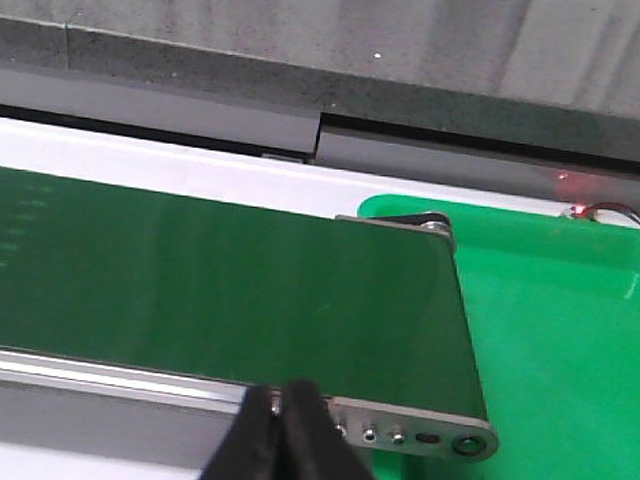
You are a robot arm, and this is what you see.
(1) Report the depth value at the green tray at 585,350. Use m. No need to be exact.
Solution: 0.48 meters
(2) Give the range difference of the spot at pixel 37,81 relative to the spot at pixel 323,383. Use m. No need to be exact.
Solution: 0.26 meters
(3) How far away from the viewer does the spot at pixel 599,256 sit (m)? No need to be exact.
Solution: 0.56 meters
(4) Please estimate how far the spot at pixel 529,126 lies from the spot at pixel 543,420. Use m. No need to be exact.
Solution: 0.27 meters
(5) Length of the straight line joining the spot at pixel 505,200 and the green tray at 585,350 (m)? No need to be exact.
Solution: 0.19 meters
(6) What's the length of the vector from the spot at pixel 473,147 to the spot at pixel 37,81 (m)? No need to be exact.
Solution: 0.39 meters
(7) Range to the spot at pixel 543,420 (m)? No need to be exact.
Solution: 0.42 meters
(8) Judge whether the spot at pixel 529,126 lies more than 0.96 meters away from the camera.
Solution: No
